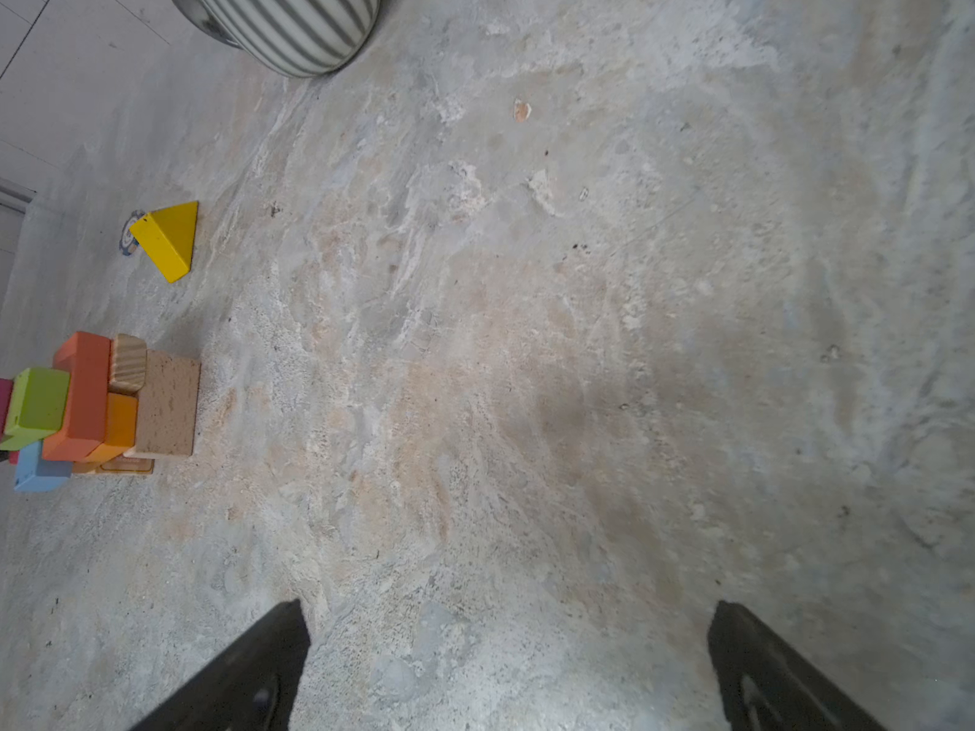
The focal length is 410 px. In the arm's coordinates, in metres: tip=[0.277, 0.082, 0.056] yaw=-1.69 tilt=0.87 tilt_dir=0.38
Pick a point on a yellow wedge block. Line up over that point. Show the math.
Yellow wedge block: pixel (165, 231)
Where the gripper would land: (571, 594)
Gap right in the picture ≈ -0.286 m
Gap up in the picture ≈ 0.208 m
Picture right, in the arm's axes = (cos(yaw), sin(yaw)) = (cos(-1.69), sin(-1.69)) = (-0.119, -0.993)
Picture up, in the arm's axes = (-sin(yaw), cos(yaw)) = (0.993, -0.119)
Move = gap right × picture right + gap up × picture up = -0.286 × (-0.119, -0.993) + 0.208 × (0.993, -0.119) = (0.241, 0.259) m
Target = tip + move = (0.277, 0.082) + (0.241, 0.259) = (0.518, 0.341) m
Distance to move = √(0.241² + 0.259²) = 0.354 m
Lined up before moving (within 0.02 m)? 0.354 ≥ 0.02, so no
